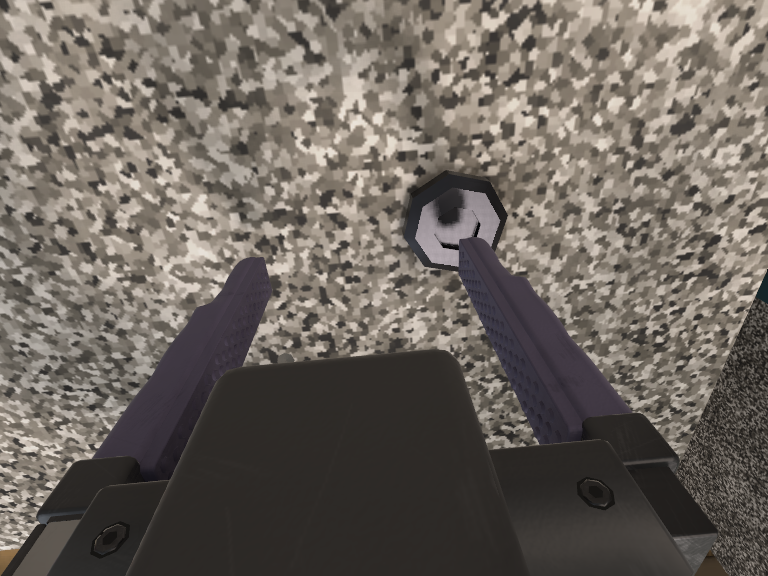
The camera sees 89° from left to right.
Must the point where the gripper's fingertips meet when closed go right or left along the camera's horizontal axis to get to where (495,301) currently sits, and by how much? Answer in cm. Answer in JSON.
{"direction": "right", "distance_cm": 4.3}

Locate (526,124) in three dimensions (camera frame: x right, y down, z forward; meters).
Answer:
(0.063, -0.072, 0.173)

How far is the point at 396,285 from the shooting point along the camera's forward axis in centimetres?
20.9

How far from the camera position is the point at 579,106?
171 mm

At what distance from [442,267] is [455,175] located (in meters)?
0.04

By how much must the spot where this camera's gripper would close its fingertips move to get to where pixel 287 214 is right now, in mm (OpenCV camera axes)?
(-37, -25, 19)

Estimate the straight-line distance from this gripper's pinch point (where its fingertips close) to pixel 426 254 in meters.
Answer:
0.04

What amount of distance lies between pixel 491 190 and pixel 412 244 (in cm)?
4.3

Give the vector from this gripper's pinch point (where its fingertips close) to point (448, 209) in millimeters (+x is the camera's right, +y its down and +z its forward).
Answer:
(38, -26, 10)

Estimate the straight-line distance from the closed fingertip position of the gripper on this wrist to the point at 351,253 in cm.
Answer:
3.3

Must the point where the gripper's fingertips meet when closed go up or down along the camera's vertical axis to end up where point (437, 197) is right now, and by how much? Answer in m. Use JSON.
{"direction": "up", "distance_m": 0.030}

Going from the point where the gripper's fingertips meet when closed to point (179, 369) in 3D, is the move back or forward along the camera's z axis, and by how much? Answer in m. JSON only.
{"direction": "back", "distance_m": 0.067}

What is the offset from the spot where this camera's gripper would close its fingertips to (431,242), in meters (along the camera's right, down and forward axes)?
(0.031, -0.012, 0.017)

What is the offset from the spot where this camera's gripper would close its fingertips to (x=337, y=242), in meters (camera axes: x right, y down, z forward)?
(-0.014, -0.013, 0.028)

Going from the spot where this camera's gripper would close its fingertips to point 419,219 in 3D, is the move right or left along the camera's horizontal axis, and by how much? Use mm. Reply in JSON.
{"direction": "right", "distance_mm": 25}

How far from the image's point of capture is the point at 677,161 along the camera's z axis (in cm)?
18.5

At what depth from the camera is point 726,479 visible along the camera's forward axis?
1.02 m

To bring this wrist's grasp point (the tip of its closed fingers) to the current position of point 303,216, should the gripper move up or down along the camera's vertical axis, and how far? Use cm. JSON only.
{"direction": "up", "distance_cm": 2.4}

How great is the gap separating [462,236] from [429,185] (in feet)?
0.10

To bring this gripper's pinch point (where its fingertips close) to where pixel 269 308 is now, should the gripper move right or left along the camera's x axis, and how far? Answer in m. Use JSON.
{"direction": "left", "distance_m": 0.053}
